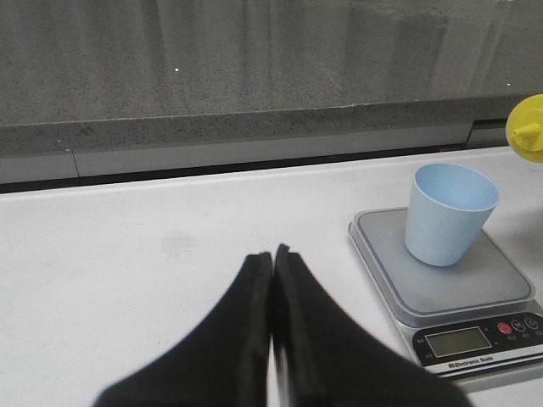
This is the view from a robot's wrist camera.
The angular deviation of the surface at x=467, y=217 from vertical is 7 degrees.
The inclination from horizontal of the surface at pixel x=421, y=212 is 82 degrees.
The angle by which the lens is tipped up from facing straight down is 52 degrees.
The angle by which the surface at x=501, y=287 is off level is 1 degree.
